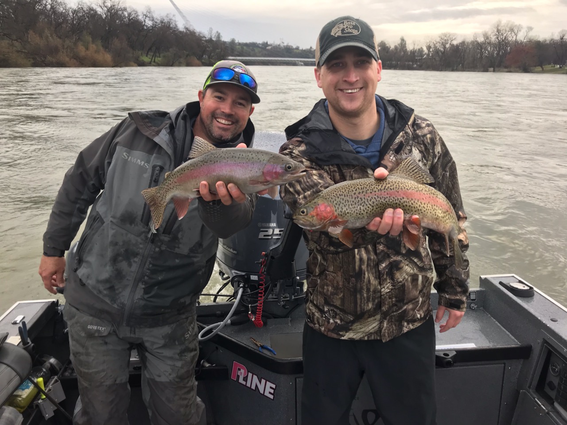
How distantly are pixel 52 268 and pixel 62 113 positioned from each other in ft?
68.4

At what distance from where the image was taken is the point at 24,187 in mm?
11445

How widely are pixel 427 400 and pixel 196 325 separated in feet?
5.44

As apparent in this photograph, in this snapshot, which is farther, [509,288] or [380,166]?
[509,288]

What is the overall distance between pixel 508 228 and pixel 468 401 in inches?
309

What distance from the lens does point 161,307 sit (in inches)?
110

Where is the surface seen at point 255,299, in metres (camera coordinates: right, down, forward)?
(-0.24, 0.75, 3.58)

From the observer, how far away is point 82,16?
71562mm

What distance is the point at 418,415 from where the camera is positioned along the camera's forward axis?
2.37 metres

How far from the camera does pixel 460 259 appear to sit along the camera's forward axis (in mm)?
2492

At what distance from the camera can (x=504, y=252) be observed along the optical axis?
28.6 ft

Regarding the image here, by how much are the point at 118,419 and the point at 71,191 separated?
160cm

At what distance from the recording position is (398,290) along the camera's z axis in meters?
2.37

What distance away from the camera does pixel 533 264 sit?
8.27m

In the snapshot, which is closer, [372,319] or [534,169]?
[372,319]

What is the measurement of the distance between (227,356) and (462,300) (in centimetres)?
180

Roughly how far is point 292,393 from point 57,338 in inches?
77.4

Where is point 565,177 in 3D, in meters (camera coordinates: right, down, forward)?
(8.78, -1.08, 13.01)

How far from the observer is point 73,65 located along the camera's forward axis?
52.9 meters

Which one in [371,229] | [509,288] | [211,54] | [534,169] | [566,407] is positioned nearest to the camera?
[371,229]

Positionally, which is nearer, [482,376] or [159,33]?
[482,376]

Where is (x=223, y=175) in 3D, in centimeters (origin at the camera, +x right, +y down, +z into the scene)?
(-36, -22, 247)

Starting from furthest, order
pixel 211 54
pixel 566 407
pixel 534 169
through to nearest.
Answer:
pixel 211 54
pixel 534 169
pixel 566 407
